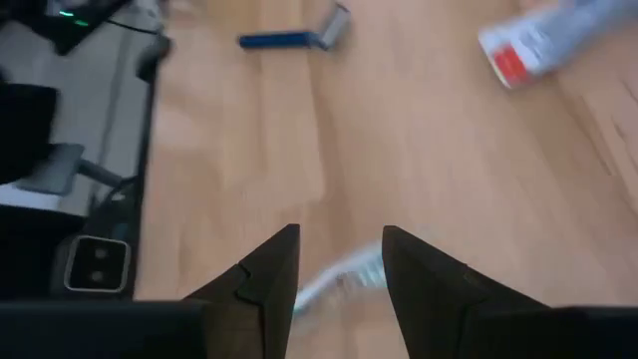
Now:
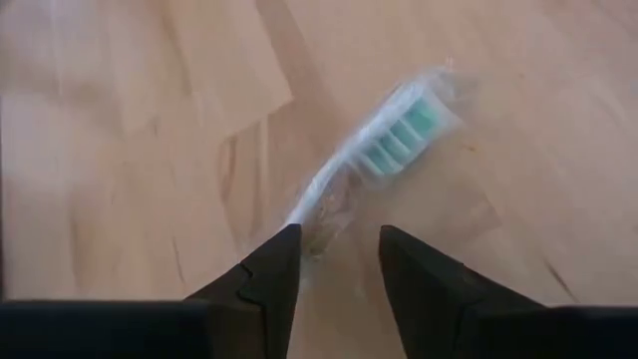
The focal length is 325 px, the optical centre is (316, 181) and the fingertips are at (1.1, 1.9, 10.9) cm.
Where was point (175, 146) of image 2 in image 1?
[249, 207]
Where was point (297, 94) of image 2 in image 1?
[328, 194]
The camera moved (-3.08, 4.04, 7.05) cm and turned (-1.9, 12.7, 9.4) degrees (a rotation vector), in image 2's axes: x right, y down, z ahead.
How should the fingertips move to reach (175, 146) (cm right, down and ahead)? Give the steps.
Match in image 1: (249, 207)
Lens distortion: small
Corrected for the turn = (249, 207) rotated by (1.9, -12.7, -9.4) degrees = (174, 215)
Disparity in y = 215 - 146 = 69 px
Pixels from centre = 215 - 181 = 34 px
Depth = (focal length * move down - pixels from centre * move ahead) / disparity = (325 * 4.04 - 34 * 7.05) / 69 = (1313 - 239.7) / 69 = 1073.3 / 69 = 15.6 cm
Right of the camera = (x - centre x) * depth / focal length = (175 - 316) * 15.6 / 325 = -6.8 cm
Down from the camera = (y - centre y) * depth / focal length = (146 - 181) * 15.6 / 325 = -1.7 cm
From the fingertips = (right, down, depth) - fingertips = (-6.8, -1.7, 15.6) - (1.1, 1.9, 10.9) = (-7.9, -3.6, 4.7) cm
Between the fingers? no
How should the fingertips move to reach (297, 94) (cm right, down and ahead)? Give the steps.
Match in image 1: (328, 194)
Lens distortion: small
Corrected for the turn = (328, 194) rotated by (1.9, -12.7, -9.4) degrees = (257, 187)
Disparity in y = 187 - 94 = 93 px
Pixels from centre = 187 - 181 = 6 px
Depth = (focal length * move down - pixels from centre * move ahead) / disparity = (325 * 4.04 - 6 * 7.05) / 93 = (1313 - 42.3) / 93 = 1270.7 / 93 = 13.7 cm
Right of the camera = (x - centre x) * depth / focal length = (297 - 316) * 13.7 / 325 = -0.8 cm
Down from the camera = (y - centre y) * depth / focal length = (94 - 181) * 13.7 / 325 = -3.7 cm
From the fingertips = (right, down, depth) - fingertips = (-0.8, -3.7, 13.7) - (1.1, 1.9, 10.9) = (-1.9, -5.6, 2.8) cm
Between the fingers? no
